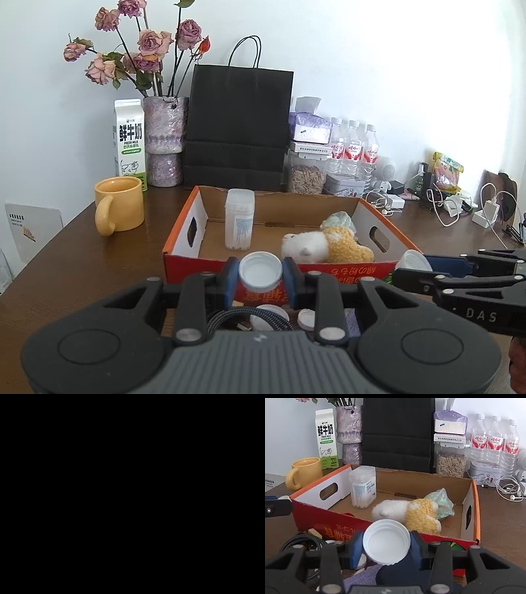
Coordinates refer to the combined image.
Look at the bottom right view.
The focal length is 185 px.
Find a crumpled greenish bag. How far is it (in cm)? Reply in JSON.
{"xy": [439, 500], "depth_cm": 34.2}
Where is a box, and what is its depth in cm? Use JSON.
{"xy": [475, 510], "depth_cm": 27.4}
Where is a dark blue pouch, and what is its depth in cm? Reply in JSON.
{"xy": [399, 575], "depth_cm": 19.3}
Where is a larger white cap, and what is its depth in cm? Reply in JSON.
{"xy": [386, 545], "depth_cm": 12.3}
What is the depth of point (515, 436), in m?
0.515
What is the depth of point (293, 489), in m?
0.487
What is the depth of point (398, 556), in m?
0.117
